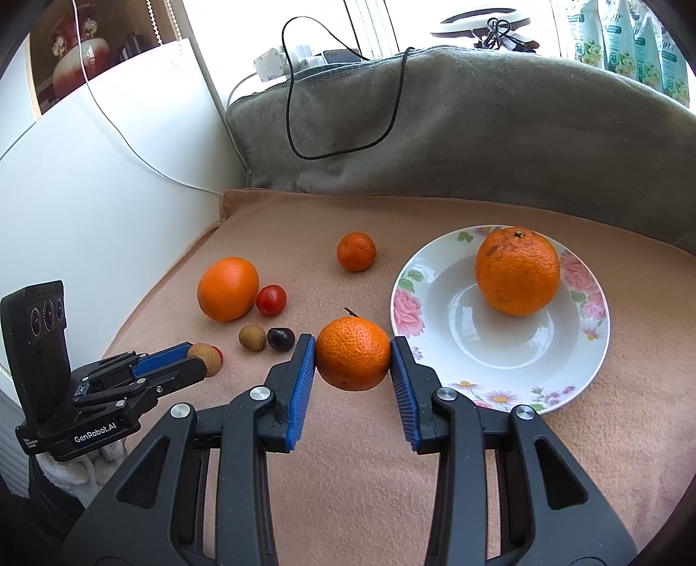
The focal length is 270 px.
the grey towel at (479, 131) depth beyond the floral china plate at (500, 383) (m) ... 0.070
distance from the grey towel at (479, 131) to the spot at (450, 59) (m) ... 0.081
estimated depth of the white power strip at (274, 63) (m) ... 0.294
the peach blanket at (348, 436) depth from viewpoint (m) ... 0.160
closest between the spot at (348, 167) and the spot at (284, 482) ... spot at (284, 482)
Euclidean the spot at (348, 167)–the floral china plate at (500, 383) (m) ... 0.308
